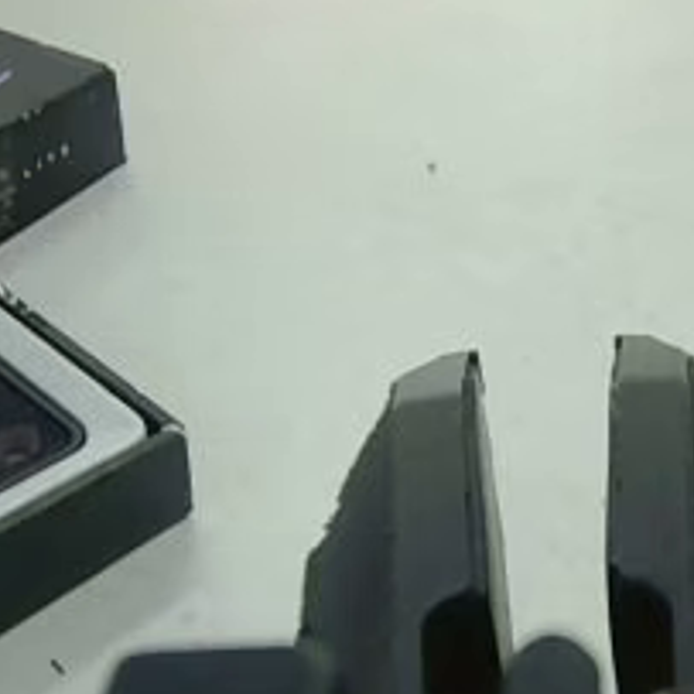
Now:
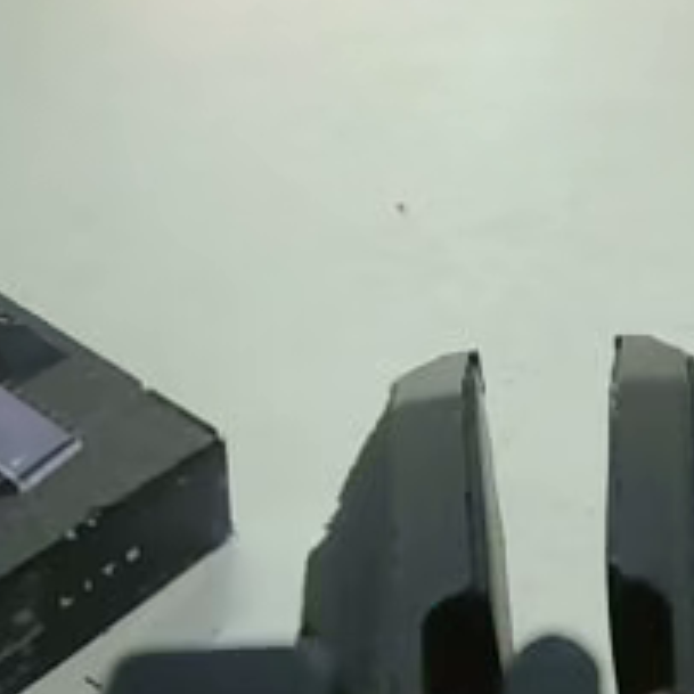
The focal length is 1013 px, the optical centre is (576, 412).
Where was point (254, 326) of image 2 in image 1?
[269, 288]
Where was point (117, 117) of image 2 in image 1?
[152, 66]
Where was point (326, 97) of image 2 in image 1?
[368, 49]
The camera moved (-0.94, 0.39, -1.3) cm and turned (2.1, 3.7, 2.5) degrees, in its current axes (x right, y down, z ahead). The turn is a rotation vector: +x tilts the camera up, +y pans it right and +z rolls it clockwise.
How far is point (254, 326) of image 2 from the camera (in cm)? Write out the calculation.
Match in image 1: (269, 288)
Lens distortion: small
Without the rotation = (269, 288) rotated by (-2.1, -3.7, -2.5) degrees = (193, 338)
Disparity in x = 193 - 254 = -61 px
Pixels from centre = 193 - 576 = -383 px
Depth = (focal length * move right - pixels from centre * move ahead) / disparity = (1013 * (-0.94) - (-383) * (-1.3)) / (-61) = (-952.22 - 497.9) / (-61) = -1450.12 / (-61) = 23.8 cm
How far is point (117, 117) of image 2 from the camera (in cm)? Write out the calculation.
Match in image 1: (152, 66)
Lens distortion: small
Without the rotation = (152, 66) rotated by (-2.1, -3.7, -2.5) degrees = (64, 118)
Disparity in x = 64 - 117 = -53 px
Pixels from centre = 64 - 576 = -512 px
Depth = (focal length * move right - pixels from centre * move ahead) / disparity = (1013 * (-0.94) - (-512) * (-1.3)) / (-53) = (-952.22 - 665.6) / (-53) = -1617.82 / (-53) = 30.5 cm
